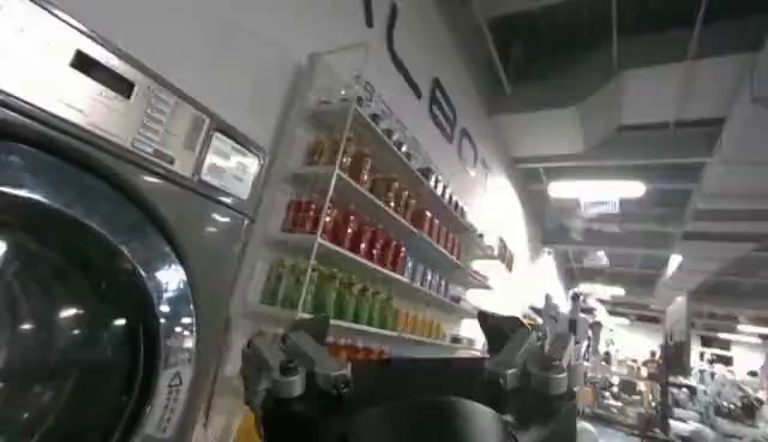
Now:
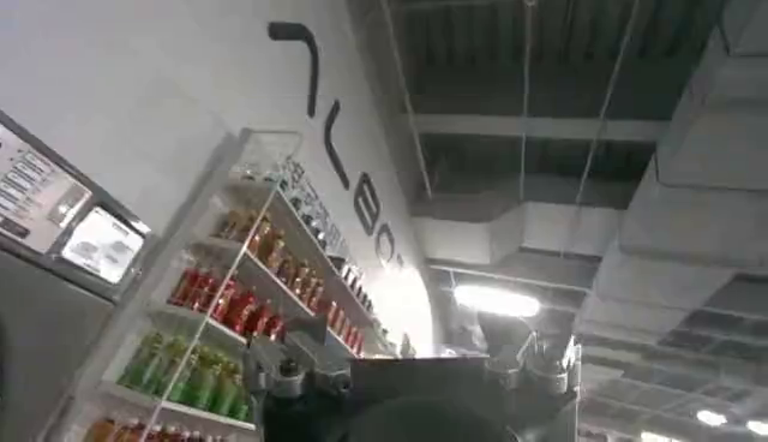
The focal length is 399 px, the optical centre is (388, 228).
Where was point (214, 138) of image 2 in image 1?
[285, 70]
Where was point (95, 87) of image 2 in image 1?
[173, 41]
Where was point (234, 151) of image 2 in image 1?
[306, 79]
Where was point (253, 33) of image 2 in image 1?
out of view
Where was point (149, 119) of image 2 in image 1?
[225, 63]
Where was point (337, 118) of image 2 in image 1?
[397, 22]
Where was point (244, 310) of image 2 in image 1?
[347, 229]
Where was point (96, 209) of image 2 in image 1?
[216, 134]
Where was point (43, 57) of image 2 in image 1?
[126, 22]
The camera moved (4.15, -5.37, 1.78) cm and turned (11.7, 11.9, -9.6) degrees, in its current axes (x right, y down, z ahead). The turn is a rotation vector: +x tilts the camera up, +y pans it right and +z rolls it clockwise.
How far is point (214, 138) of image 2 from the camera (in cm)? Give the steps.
Match in image 1: (285, 70)
Lens distortion: small
Corrected for the turn = (285, 70) rotated by (-11.7, -11.9, 9.6) degrees = (223, 129)
Shift in x = 223 - 214 = 9 px, too small to triangulate
Depth ≈ 200.2 cm
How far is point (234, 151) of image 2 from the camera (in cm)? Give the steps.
Match in image 1: (306, 79)
Lens distortion: small
Corrected for the turn = (306, 79) rotated by (-11.7, -11.9, 9.6) degrees = (242, 142)
Shift in y = 142 - 151 = -9 px, too small to triangulate
Depth ≈ 200.5 cm
